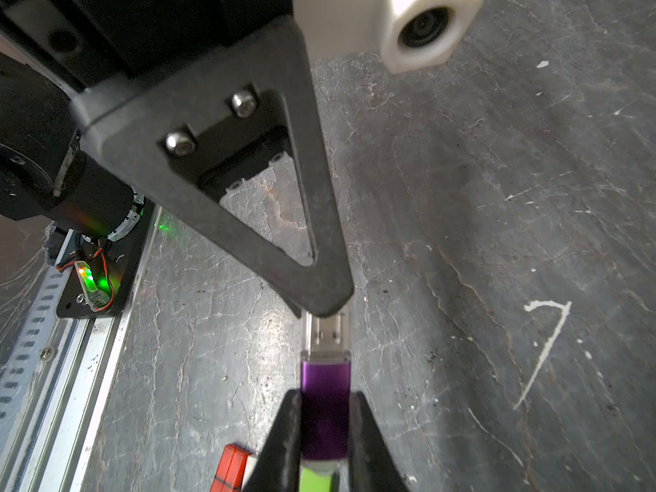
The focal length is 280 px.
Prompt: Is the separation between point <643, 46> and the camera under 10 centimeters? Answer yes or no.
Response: no

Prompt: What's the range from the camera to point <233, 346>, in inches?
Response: 8.3 inches

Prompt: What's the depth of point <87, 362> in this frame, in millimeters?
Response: 239 millimeters

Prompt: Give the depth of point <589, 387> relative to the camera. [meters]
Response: 0.153 meters

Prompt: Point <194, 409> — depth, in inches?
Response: 7.9 inches

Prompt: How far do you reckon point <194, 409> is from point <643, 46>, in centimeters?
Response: 44.8 centimeters

